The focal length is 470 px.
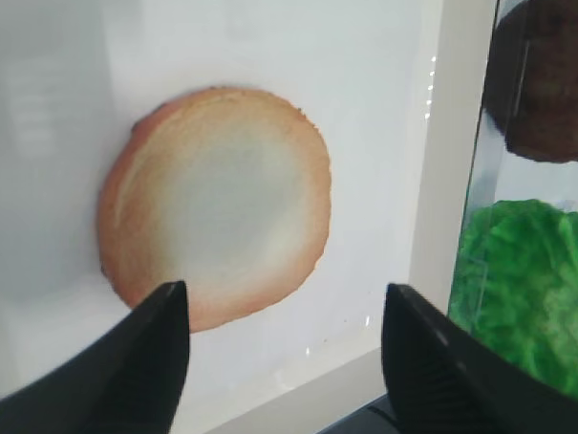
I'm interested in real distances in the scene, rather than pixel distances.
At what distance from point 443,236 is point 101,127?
18.8 centimetres

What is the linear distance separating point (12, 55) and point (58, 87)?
1.4 cm

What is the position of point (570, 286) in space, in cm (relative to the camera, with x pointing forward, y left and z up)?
(26.2, -15.4, -3.8)

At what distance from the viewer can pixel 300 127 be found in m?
0.183

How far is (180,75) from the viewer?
0.160 m

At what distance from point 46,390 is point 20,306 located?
0.096m

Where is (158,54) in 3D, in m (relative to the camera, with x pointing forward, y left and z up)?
(0.154, 0.044, 0.054)

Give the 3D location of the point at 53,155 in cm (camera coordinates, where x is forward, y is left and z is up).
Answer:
(14.4, 7.3, 1.9)

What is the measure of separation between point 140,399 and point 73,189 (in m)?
0.088

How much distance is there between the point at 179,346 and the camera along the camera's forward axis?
0.110 meters

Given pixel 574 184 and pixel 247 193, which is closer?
pixel 247 193

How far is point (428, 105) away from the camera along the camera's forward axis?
0.804 feet

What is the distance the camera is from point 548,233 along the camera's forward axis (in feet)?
0.862

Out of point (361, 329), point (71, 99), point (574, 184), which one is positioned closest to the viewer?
point (71, 99)

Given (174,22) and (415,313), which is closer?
(415,313)

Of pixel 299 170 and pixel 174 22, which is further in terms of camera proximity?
pixel 299 170

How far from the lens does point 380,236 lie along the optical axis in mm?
255

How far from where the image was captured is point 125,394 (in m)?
0.078

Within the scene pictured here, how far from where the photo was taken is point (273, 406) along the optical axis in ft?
0.791

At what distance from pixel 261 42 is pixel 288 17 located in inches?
0.61

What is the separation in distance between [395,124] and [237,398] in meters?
0.154

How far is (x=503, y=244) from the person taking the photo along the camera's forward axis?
284 mm

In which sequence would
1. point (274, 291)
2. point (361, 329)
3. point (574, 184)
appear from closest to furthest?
point (274, 291) → point (361, 329) → point (574, 184)
